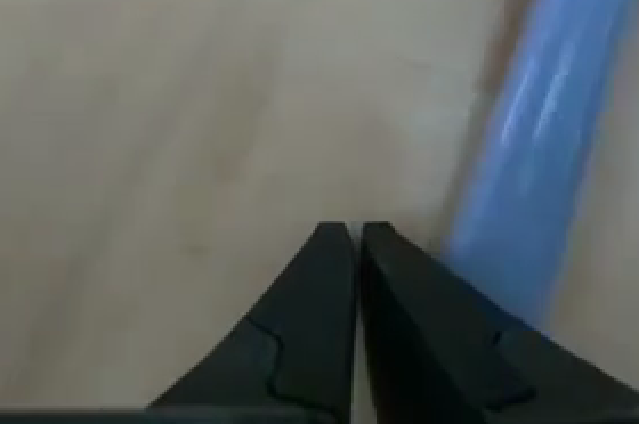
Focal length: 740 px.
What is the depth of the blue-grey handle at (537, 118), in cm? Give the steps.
Real size ≈ 1.3 cm
Endpoints: (496, 105), (591, 136)
Size in the image = sqrt((591 - 496)^2 + (136 - 105)^2) = 100 px
Distance from the camera = focal length * real size / size in the image = 740 * 1.3 / 100 = 9.6 cm
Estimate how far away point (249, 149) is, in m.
0.10
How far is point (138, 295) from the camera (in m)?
0.10
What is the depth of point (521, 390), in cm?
6.1
